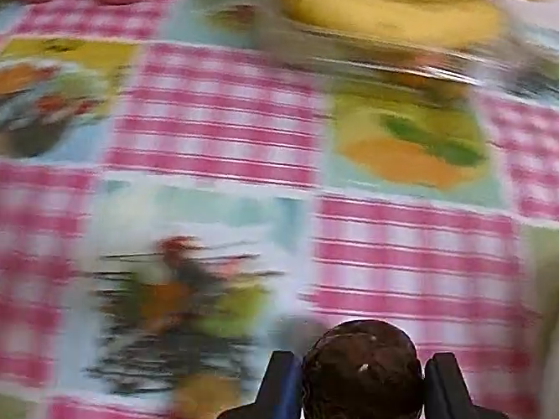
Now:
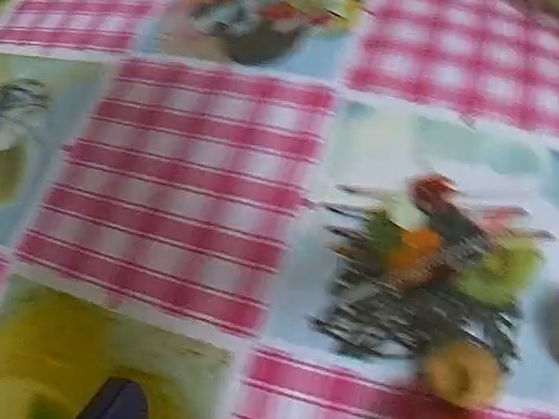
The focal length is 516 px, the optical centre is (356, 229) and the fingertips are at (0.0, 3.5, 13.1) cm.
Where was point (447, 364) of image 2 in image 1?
[194, 392]
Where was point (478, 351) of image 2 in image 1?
[220, 378]
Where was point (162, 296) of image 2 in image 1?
out of view
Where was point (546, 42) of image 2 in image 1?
[282, 99]
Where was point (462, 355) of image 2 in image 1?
[206, 383]
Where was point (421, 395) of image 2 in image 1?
out of view
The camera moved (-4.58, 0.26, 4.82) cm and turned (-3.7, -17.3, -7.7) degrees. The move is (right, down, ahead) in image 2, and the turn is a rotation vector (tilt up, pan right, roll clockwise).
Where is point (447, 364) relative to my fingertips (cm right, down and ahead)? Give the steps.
Match in image 1: (194, 392)
Lens distortion: too large to triangulate
Estimated depth ≈ 17.4 cm
Right of the camera ≈ 3.2 cm
Down from the camera ≈ 4.7 cm
Offset = (right, down, depth) - fingertips = (3.2, 4.7, 17.4) - (0.0, 3.5, 13.1) = (3.2, 1.2, 4.3) cm
If I closed now, would that point be between the fingertips? no
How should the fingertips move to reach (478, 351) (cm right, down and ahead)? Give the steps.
Match in image 1: (220, 378)
Lens distortion: too large to triangulate
Estimated depth ≈ 17.6 cm
Right of the camera ≈ 4.4 cm
Down from the camera ≈ 4.3 cm
Offset = (right, down, depth) - fingertips = (4.4, 4.3, 17.6) - (0.0, 3.5, 13.1) = (4.4, 0.8, 4.5) cm
If I closed now, would that point be between the fingertips? no
